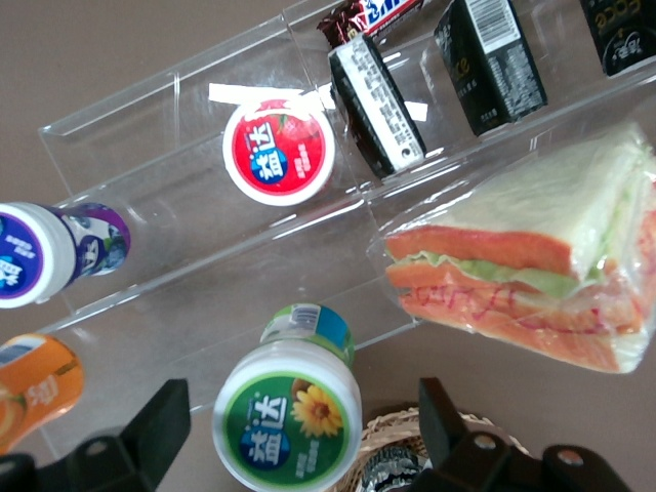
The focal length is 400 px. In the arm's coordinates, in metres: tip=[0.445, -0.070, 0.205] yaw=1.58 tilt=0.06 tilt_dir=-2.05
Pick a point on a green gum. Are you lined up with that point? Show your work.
Green gum: at (286, 420)
Spot straight below the gripper: (307, 382)
Gap right in the picture ≈ -0.006 m
Gap up in the picture ≈ -0.007 m
Picture right, in the arm's axes = (cos(yaw), sin(yaw)) = (cos(1.58), sin(1.58)) = (-0.009, 1.000)
Picture up, in the arm's axes = (-sin(yaw), cos(yaw)) = (-1.000, -0.009)
Move = gap right × picture right + gap up × picture up = -0.006 × (-0.009, 1.000) + (-0.007) × (-1.000, -0.009) = (0.007, -0.006) m
Goal = tip + move = (0.445, -0.070) + (0.007, -0.006) = (0.452, -0.076) m
Length of the move = √(0.007² + (-0.006)²) = 0.009 m
Lined up (within 0.02 m)? 0.009 < 0.02, so yes
